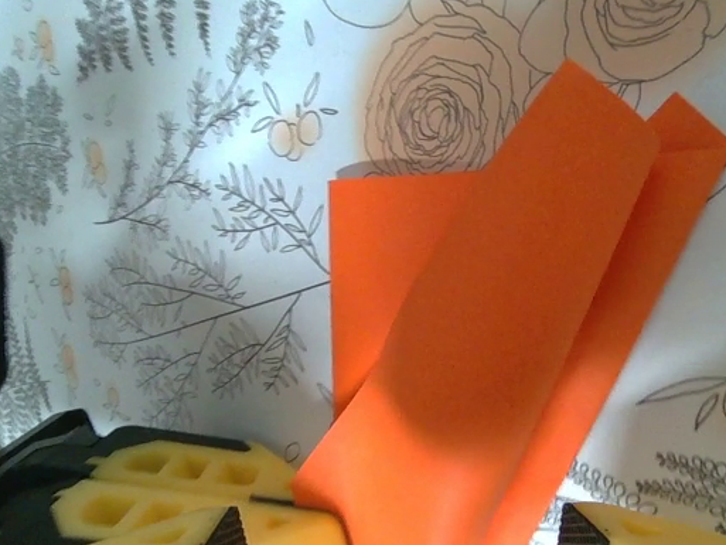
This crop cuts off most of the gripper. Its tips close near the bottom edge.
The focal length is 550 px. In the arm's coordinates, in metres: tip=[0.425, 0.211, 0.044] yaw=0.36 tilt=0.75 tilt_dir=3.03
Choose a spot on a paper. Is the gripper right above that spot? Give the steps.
Paper: at (505, 334)
Spot straight below the gripper: (450, 500)
Gap right in the image ≈ 0.010 m
Gap up in the image ≈ 0.033 m
Image right, in the arm's axes = (cos(yaw), sin(yaw)) = (cos(0.36), sin(0.36)) = (0.936, 0.352)
Image up, in the arm's axes = (-sin(yaw), cos(yaw)) = (-0.352, 0.936)
Move = gap right × image right + gap up × image up = 0.010 × (0.936, 0.352) + 0.033 × (-0.352, 0.936) = (-0.002, 0.034) m
Target = tip + move = (0.425, 0.211) + (-0.002, 0.034) = (0.423, 0.245) m
Length of the move = √((-0.002)² + 0.034²) = 0.034 m
Lined up (within 0.02 m)? 0.034 ≥ 0.02, so no
